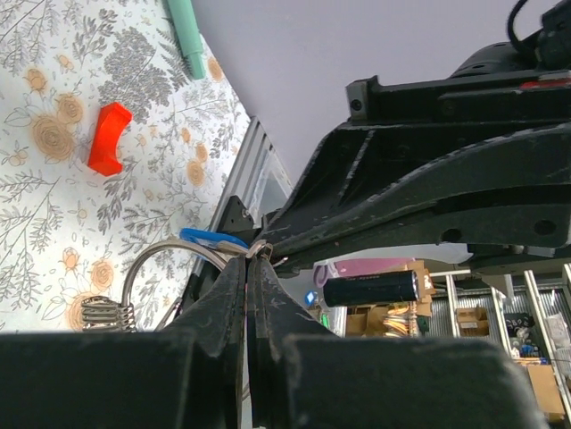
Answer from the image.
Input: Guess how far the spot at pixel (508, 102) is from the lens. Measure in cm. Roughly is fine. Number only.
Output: 15
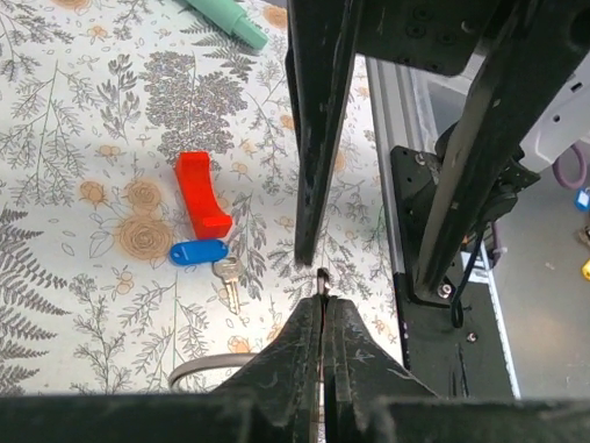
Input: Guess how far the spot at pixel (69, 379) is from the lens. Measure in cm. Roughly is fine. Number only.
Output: 34
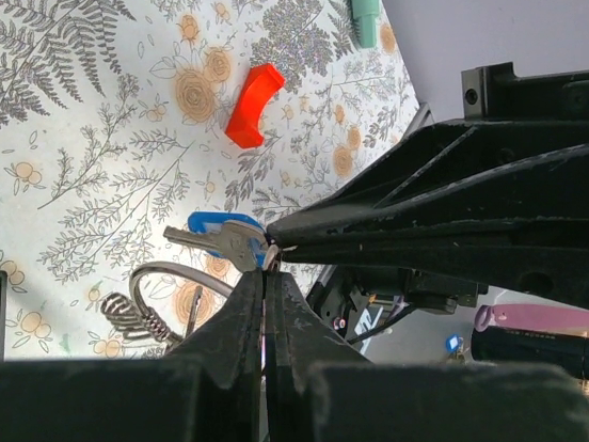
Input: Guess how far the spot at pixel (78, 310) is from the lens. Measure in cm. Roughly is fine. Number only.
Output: 30
